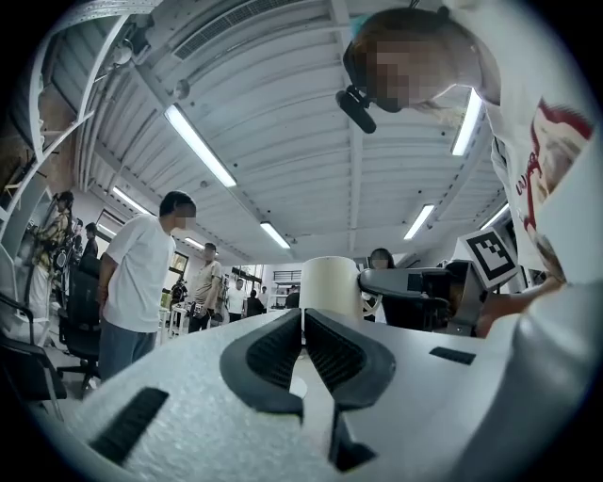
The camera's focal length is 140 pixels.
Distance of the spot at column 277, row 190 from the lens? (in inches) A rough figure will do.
approximately 94 in
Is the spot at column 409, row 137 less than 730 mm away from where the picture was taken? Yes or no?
no
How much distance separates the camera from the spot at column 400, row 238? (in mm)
approximately 3838 mm
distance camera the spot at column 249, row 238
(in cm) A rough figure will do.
approximately 408 cm
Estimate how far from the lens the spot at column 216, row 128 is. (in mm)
approximately 1354 mm
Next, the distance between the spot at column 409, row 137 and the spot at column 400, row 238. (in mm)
approximately 3210 mm
